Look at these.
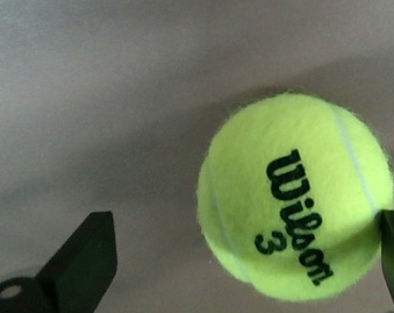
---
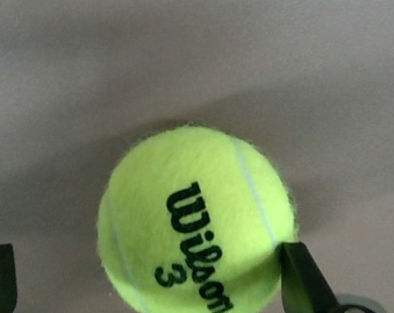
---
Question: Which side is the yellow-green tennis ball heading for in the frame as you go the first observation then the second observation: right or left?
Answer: left

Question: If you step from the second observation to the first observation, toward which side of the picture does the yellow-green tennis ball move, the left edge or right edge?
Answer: right edge

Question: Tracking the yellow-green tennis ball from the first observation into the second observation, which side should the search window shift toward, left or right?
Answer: left

